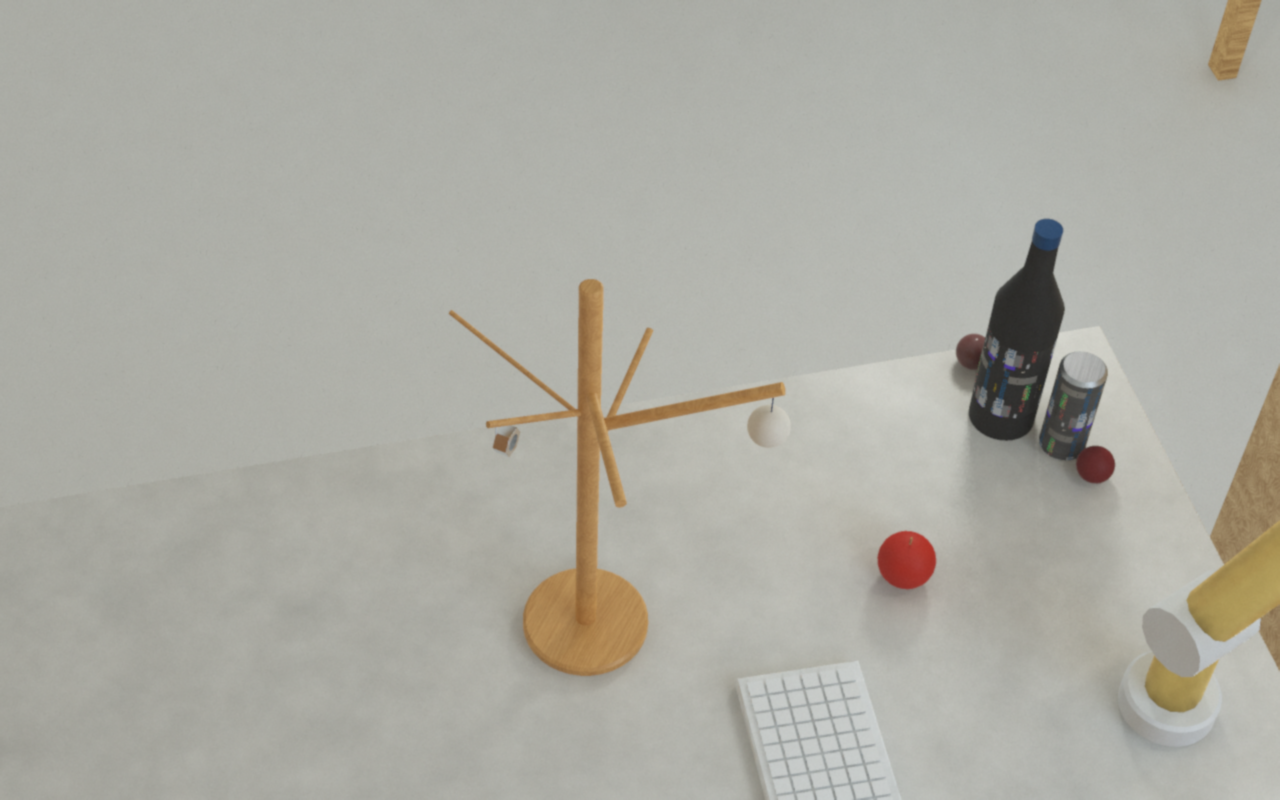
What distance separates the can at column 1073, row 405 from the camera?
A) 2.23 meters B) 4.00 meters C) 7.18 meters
A)
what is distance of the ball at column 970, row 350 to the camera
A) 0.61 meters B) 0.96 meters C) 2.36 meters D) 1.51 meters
C)
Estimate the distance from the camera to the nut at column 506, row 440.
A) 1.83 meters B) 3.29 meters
A)
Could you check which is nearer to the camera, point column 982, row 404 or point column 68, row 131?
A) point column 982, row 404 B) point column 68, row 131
A)
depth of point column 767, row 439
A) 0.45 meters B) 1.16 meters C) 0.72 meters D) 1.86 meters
D)
